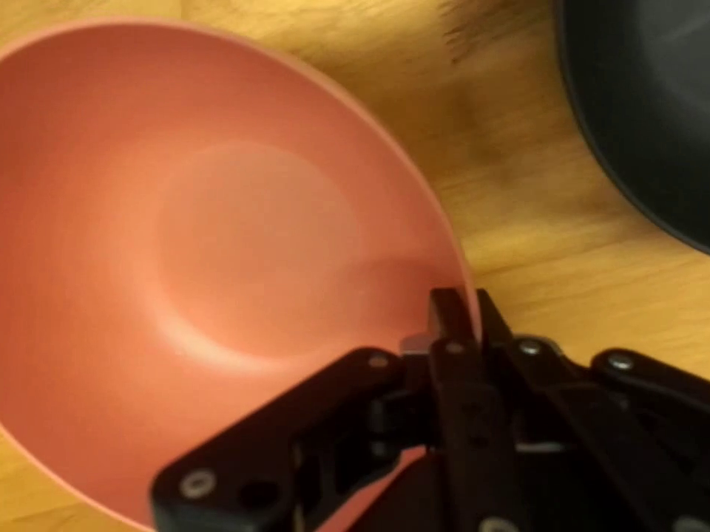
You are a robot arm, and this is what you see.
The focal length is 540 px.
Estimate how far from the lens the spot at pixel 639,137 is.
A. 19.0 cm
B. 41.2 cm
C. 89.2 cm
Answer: A
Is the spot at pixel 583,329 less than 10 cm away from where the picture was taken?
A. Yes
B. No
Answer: B
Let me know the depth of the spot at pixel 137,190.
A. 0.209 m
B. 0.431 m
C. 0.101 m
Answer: A
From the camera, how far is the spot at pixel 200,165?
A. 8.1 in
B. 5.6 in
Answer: A
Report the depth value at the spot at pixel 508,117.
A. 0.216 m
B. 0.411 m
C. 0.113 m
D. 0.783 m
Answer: A
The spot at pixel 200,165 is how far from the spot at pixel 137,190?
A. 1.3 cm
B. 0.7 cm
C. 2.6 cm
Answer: C
